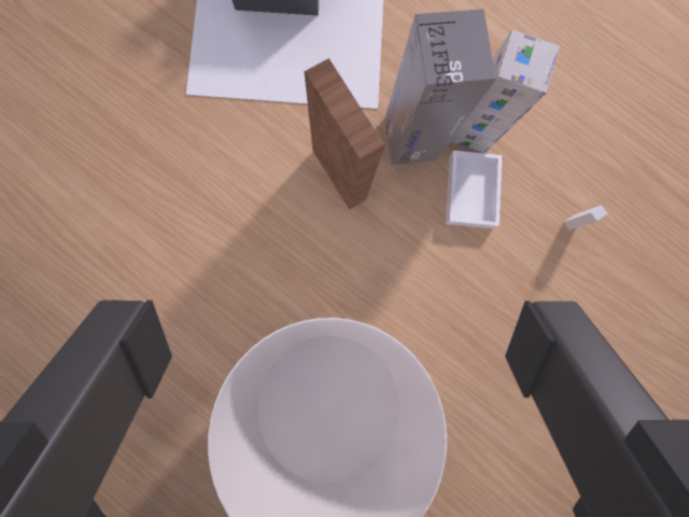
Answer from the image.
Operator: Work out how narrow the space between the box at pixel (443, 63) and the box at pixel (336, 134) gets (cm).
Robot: 6
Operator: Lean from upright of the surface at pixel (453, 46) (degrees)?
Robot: 90
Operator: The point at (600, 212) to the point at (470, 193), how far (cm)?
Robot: 16
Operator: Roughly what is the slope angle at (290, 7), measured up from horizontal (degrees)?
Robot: 90
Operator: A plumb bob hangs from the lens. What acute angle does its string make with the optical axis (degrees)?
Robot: 7
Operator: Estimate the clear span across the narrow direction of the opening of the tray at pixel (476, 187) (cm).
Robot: 6
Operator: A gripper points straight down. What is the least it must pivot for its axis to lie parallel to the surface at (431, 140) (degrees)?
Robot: 0
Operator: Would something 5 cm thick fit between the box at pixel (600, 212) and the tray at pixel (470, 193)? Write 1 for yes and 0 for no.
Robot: 1
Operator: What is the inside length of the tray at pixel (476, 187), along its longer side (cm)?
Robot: 9
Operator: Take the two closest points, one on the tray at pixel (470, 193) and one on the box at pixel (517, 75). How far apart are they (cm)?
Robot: 1
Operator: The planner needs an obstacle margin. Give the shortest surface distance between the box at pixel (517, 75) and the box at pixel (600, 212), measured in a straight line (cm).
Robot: 15
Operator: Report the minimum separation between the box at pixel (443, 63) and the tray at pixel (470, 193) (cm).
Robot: 2
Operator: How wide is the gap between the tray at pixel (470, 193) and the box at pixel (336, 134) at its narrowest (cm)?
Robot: 12
